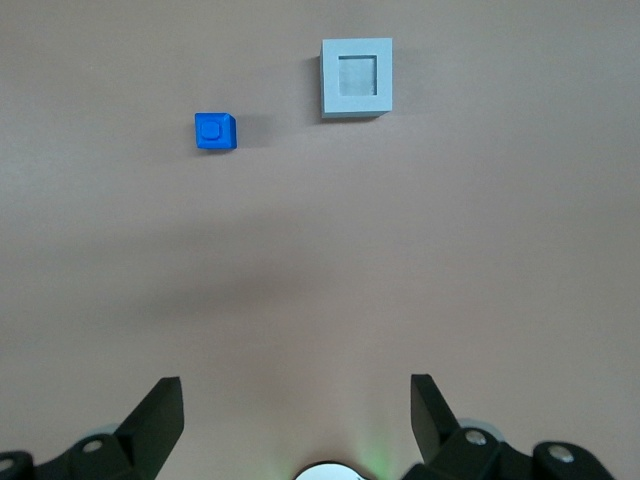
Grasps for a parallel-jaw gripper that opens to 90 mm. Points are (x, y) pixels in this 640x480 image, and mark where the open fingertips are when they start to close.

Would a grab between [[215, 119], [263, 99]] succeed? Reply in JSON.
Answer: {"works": false, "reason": "finger_hits_object"}

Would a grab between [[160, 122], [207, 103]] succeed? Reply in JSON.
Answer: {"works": false, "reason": "slips"}

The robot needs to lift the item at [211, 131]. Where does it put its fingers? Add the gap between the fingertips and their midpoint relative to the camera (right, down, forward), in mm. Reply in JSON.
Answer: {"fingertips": [[192, 131], [241, 131]], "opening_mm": 67, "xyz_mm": [-149, -151, 533]}

